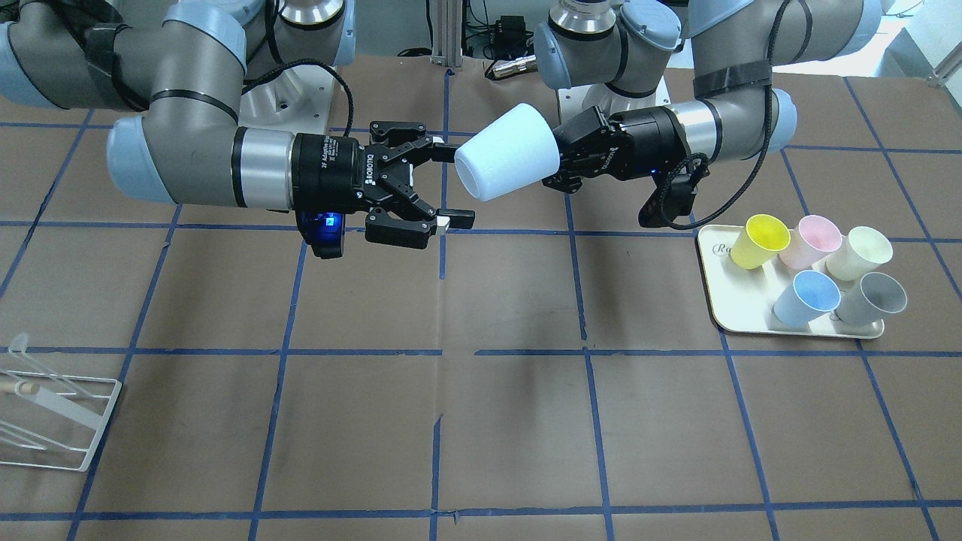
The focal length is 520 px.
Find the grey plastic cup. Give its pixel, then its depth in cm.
(877, 296), 89.0 cm
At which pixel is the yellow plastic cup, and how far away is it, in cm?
(757, 243), 90.1 cm
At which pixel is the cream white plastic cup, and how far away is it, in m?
(865, 249), 0.937 m
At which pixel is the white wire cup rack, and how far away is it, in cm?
(49, 419), 76.9 cm
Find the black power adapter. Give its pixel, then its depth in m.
(510, 39), 2.222 m
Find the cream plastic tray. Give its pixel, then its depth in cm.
(741, 300), 91.8 cm
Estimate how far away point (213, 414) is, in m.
0.788
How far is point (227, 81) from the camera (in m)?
0.496
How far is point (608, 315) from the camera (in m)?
0.902
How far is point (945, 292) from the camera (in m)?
0.950
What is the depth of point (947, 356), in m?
0.887
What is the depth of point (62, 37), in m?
0.473
